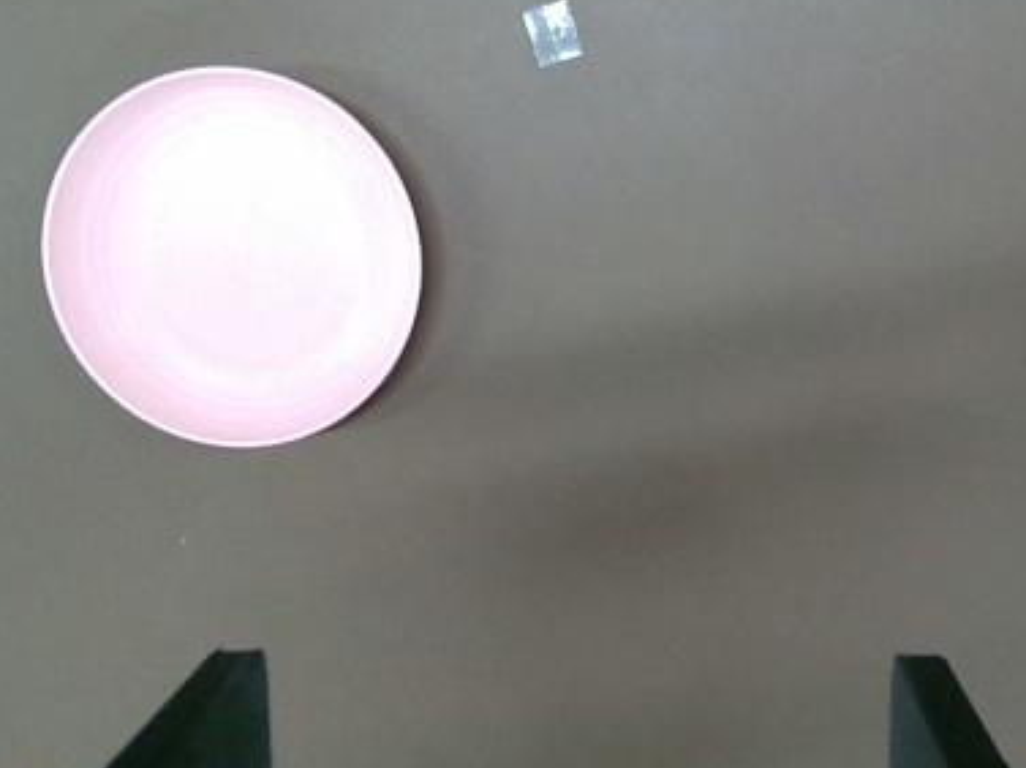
the pink plate physical width = 0.20 m
the pink plate z-depth = 0.56 m
